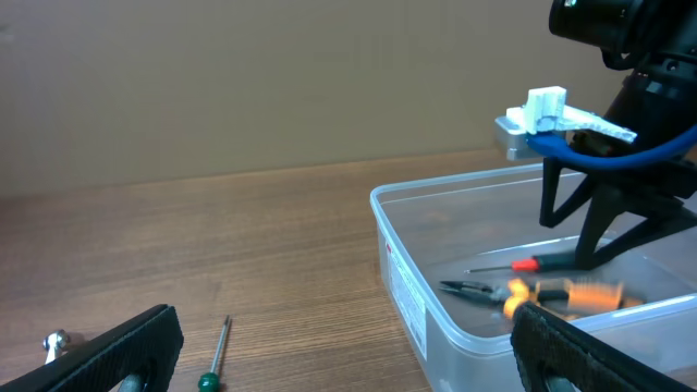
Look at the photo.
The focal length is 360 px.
If this photo were placed immediately to the left of another photo, would the screwdriver at (x=555, y=261) be closer to the join than to this photo's outer edge? Answer: yes
Should someone push the screwdriver at (x=555, y=261) leftward, as the camera sees it, to bring it within the gripper's reach? Answer: yes
